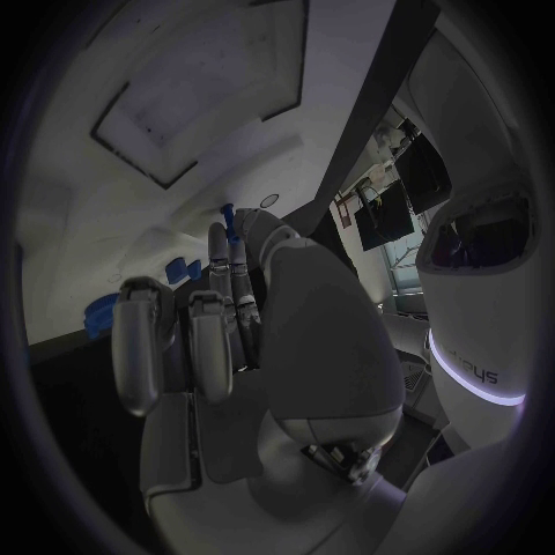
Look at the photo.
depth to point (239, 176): 10.3 centimetres
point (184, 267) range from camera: 15.9 centimetres
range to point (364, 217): 127.7 centimetres
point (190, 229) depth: 12.7 centimetres
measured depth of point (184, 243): 14.4 centimetres
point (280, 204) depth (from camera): 19.2 centimetres
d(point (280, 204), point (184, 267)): 13.3 centimetres
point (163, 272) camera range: 16.4 centimetres
